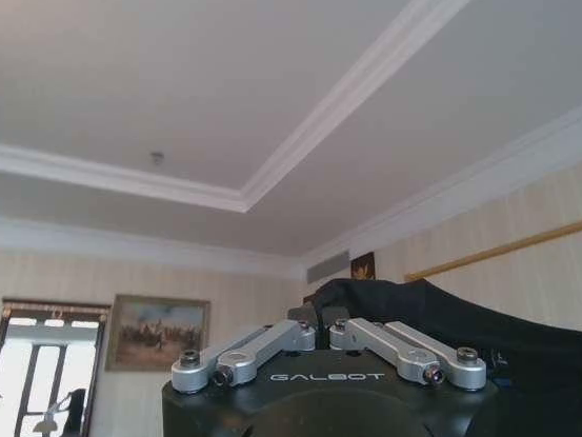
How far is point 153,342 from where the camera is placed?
3398mm

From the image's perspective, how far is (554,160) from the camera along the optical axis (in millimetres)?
2053

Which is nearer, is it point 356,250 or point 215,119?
point 215,119

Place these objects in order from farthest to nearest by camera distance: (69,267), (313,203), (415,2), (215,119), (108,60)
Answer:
(69,267) → (313,203) → (215,119) → (108,60) → (415,2)

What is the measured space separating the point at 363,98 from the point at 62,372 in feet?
9.390

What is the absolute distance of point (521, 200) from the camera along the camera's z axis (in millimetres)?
2175

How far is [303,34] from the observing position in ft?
5.401

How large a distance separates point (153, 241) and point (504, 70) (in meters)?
3.000

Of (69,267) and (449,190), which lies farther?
(69,267)

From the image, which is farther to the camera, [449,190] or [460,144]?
[449,190]

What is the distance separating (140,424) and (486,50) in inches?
131.84

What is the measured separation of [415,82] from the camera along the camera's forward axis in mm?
1758

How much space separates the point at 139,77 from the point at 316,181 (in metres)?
1.197

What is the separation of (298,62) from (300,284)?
2.749 m

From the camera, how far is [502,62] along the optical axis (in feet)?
5.410

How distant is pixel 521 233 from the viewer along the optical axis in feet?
7.021

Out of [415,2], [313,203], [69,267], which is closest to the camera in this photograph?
[415,2]

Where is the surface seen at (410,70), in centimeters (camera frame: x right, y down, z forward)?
(48.8, -60.4, 168.2)

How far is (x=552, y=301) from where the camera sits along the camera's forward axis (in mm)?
1938

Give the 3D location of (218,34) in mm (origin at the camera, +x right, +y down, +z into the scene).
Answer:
(-289, -733, 1645)

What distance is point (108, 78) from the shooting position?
6.180ft

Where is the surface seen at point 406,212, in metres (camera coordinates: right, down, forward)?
(0.822, -0.045, 2.947)

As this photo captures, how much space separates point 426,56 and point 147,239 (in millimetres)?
2834
